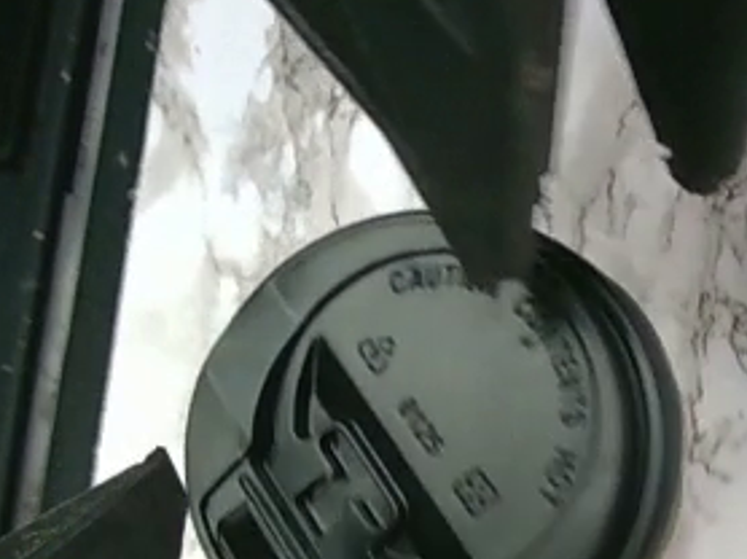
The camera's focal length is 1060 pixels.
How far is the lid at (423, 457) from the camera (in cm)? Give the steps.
Actual size: about 8.6 cm
Edge pixels: (192, 411), (671, 507)
Size in the image = sqrt((671 - 192)^2 + (507 - 411)^2) = 489 px
Distance from the camera = focal length * actual size / size in the image = 1060 * 8.6 / 489 = 18.6 cm
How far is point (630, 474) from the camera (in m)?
0.172
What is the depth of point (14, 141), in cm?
37.0
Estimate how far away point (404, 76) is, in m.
0.149
